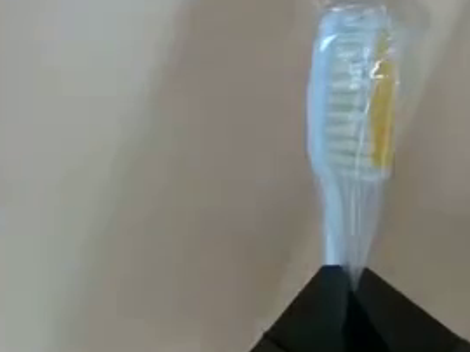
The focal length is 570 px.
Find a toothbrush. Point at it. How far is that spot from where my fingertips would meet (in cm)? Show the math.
Where the fingertips would meet: at (341, 290), depth ≈ 11.0 cm
Toothbrush: at (355, 70), depth ≈ 12.8 cm
Ahead = object depth - fingertip depth = 12.8 - 11.0 = 1.8 cm
Right of the fingertips ≈ 0.5 cm
Down from the fingertips ≈ -4.7 cm
Distance = sqrt(ahead^2 + right^2 + down^2) = sqrt(1.8^2 + 0.5^2 + (-4.7)^2) = 5.1 cm
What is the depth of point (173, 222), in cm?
13.6
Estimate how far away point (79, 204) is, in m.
0.14
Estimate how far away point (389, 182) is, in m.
0.13
